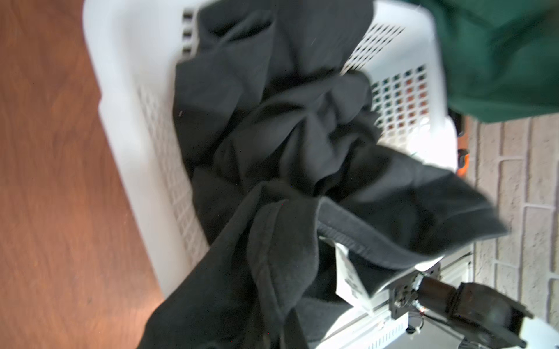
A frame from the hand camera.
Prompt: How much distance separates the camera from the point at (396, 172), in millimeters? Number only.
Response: 159

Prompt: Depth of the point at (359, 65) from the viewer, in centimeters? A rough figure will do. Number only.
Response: 27

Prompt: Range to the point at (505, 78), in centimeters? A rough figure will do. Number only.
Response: 20

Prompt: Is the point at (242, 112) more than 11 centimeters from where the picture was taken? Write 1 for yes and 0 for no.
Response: 1

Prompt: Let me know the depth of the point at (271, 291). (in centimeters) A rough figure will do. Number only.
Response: 7

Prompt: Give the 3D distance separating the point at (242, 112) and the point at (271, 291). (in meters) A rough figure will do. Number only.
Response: 0.14

